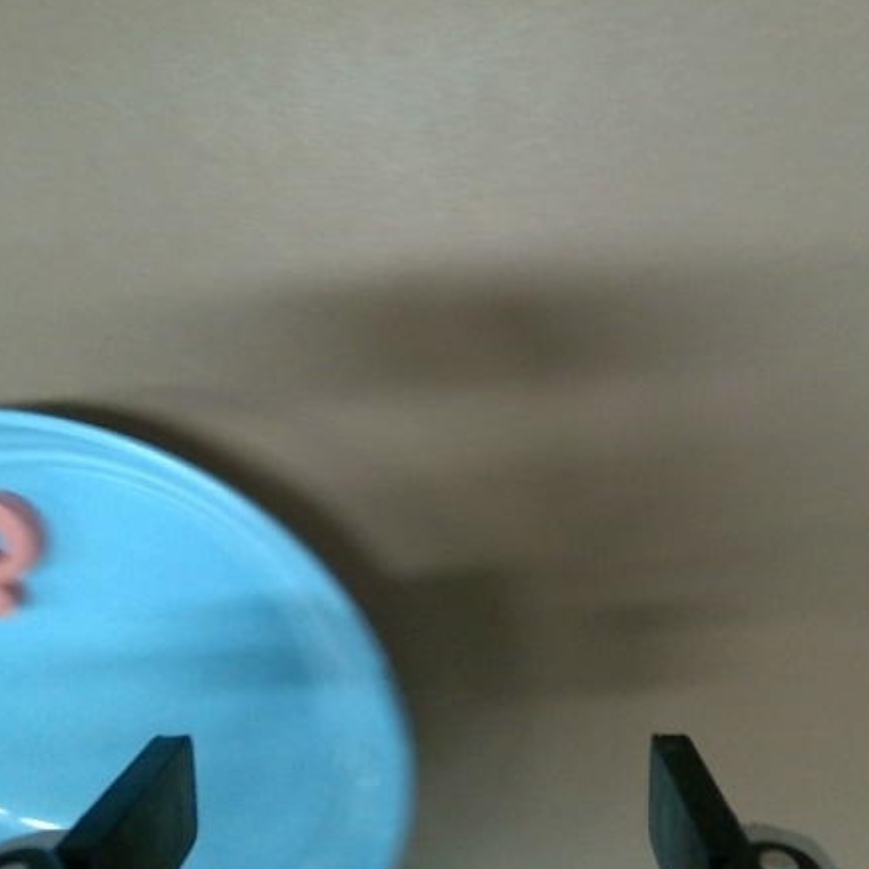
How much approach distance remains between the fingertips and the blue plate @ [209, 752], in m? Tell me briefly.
Looks like 0.061 m.

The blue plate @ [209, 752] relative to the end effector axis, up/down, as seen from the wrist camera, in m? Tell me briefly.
That's 0.030 m down, gripper frame.

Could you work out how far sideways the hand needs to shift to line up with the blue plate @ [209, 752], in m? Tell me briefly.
0.068 m left, more or less.

